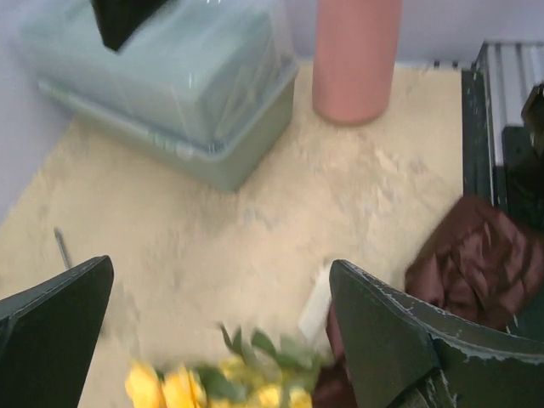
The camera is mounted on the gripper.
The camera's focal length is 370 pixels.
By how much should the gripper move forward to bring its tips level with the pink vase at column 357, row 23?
39.3 cm
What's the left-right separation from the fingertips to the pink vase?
Right by 15.6 cm
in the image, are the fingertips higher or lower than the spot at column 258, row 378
Higher
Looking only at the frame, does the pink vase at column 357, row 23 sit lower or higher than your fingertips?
Higher
